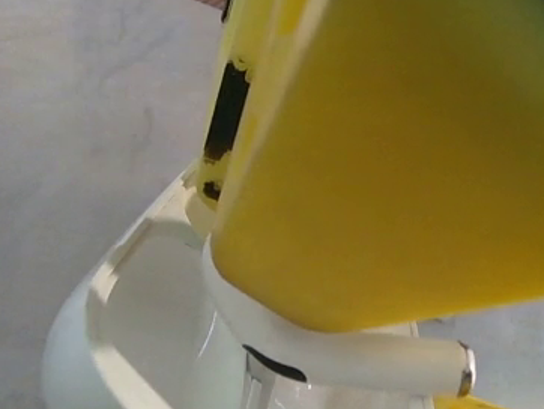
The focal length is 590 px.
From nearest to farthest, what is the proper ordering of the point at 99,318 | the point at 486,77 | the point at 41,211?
the point at 486,77 < the point at 99,318 < the point at 41,211

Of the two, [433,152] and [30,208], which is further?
[30,208]

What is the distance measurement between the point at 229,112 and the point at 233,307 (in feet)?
0.101

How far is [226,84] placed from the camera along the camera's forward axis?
0.271 feet

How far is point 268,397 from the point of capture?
6.5 centimetres

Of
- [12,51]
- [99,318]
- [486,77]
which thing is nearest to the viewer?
[486,77]

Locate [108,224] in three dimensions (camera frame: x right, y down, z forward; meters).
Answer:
(-0.099, 0.012, 0.375)

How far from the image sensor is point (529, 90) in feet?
0.104

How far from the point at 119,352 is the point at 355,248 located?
26 millimetres

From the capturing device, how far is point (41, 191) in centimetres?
38.9

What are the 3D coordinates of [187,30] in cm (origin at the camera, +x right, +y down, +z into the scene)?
(-8.7, -18.1, 62.5)

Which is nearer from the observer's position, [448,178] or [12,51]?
[448,178]

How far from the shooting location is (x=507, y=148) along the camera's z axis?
35mm

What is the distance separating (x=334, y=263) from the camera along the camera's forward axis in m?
0.050

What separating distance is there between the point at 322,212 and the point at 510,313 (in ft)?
1.196

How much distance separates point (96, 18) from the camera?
1.992ft

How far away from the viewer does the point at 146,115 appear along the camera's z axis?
1.581 feet

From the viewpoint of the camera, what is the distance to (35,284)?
0.328m

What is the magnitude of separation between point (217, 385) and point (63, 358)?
0.62 inches

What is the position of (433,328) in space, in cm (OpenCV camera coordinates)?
(9.7, 7.5, 34.8)

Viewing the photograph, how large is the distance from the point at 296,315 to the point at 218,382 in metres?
0.012

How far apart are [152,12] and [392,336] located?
63.7 centimetres

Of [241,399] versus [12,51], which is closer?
[241,399]
